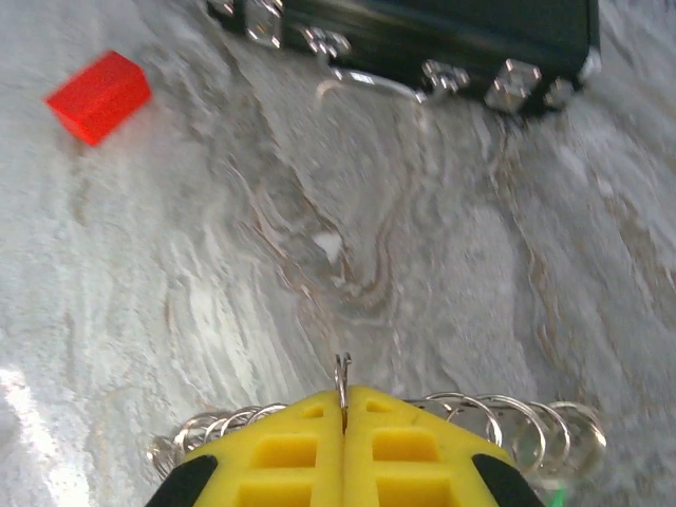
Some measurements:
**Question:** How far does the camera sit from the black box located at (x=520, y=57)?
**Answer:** The camera is 290 mm from the black box located at (x=520, y=57).

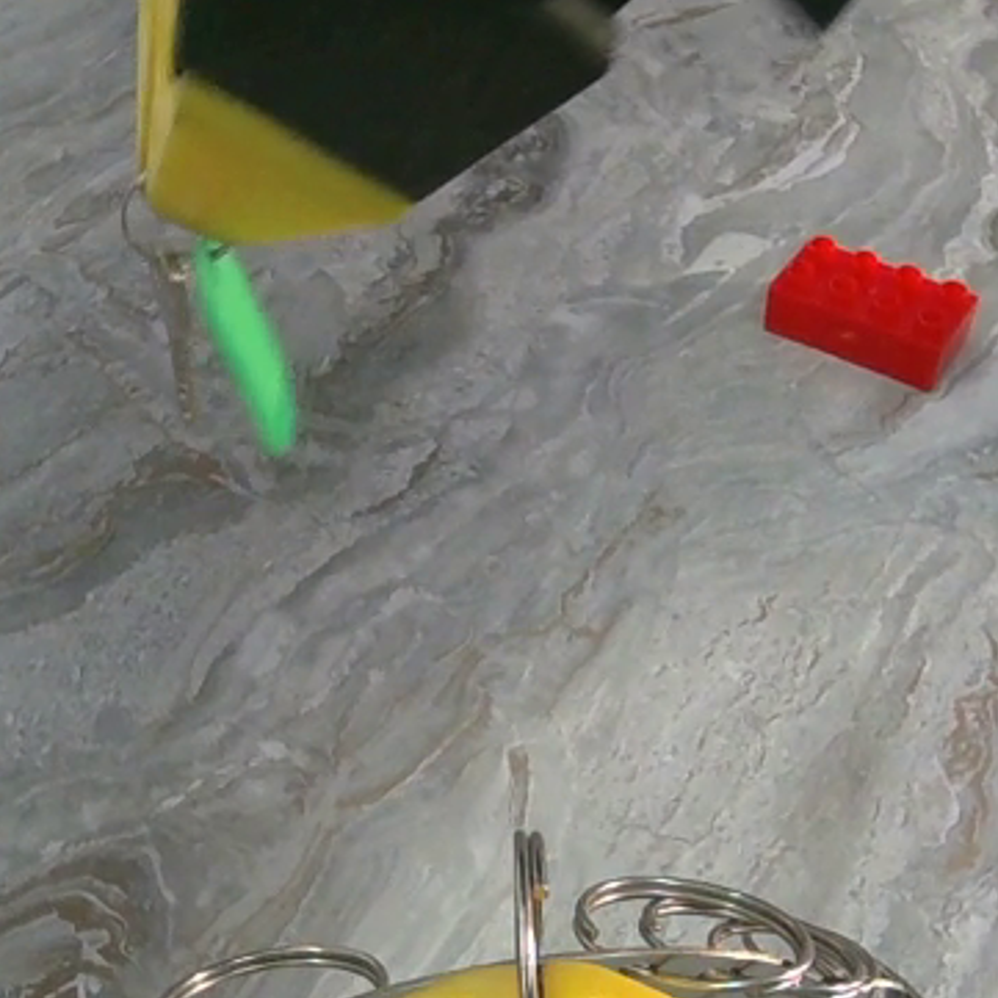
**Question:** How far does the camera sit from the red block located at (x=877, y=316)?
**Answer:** The camera is 363 mm from the red block located at (x=877, y=316).

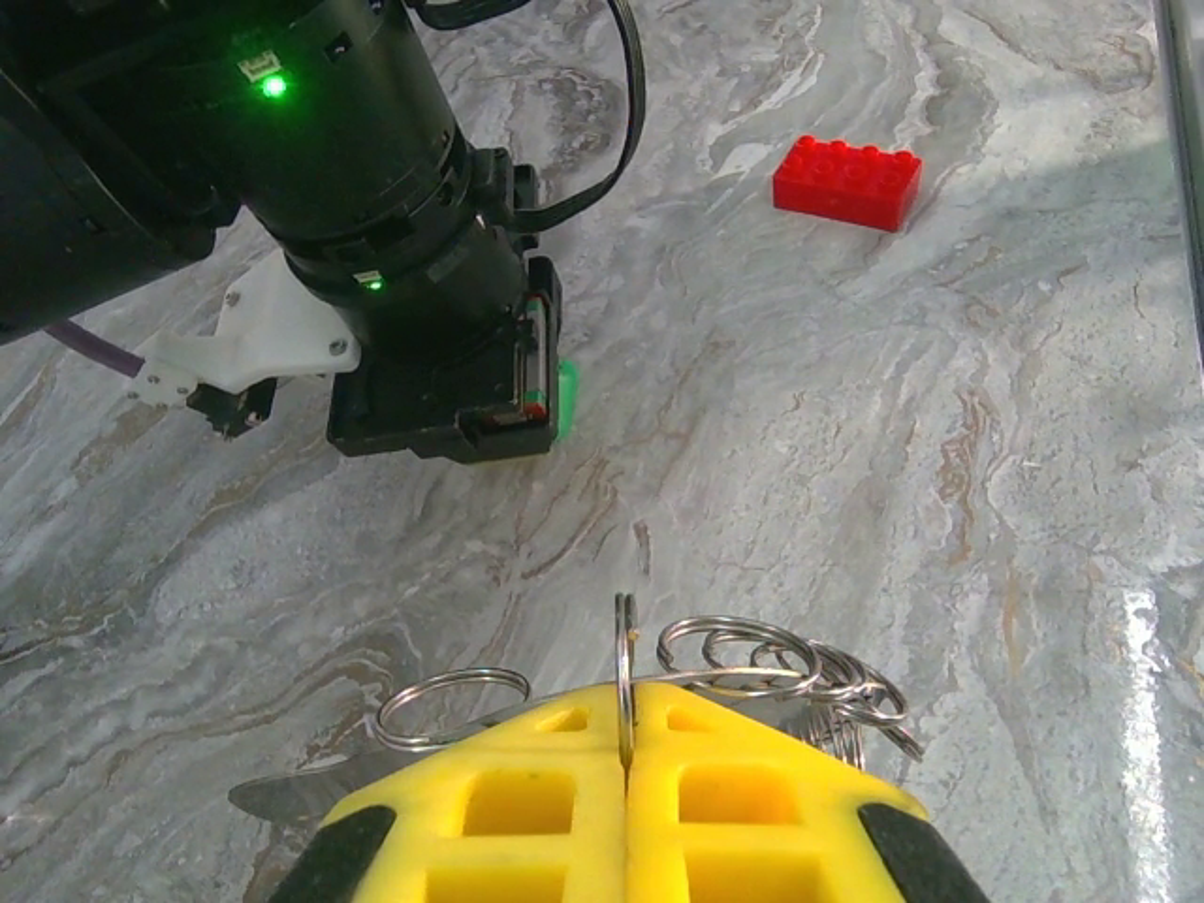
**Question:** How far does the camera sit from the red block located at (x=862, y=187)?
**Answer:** The camera is 348 mm from the red block located at (x=862, y=187).

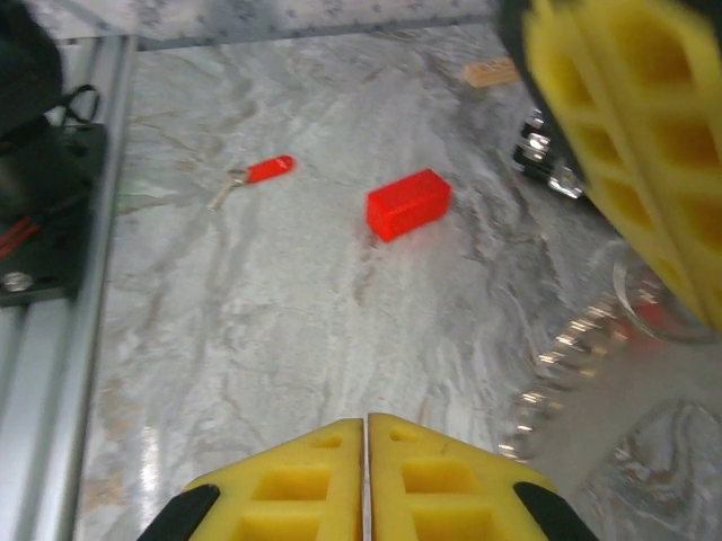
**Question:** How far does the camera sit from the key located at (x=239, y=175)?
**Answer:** The camera is 375 mm from the key located at (x=239, y=175).

